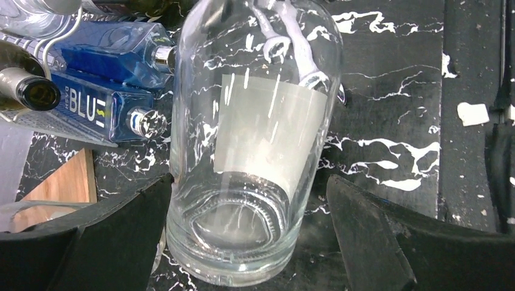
Q: Which direction, right or left, would a camera pan that heads toward the blue bottle seen at (106, 107)?
a. left b. right
A: a
Q: If a banner gradually covered the image from the top down, which of the blue bottle seen at (106, 107) or the small labelled bottle seen at (33, 18) would be hidden first?
a. the small labelled bottle b. the blue bottle
A: a
Q: Suppose the arm on whichever side of the frame is closer handles the small labelled bottle seen at (33, 18). Is that the right-side arm?
a. yes b. no
A: b
Q: Which of the small labelled bottle seen at (33, 18) or the blue bottle seen at (106, 107) has the larger y coordinate if y increases downward in the image?
a. the small labelled bottle b. the blue bottle
A: b
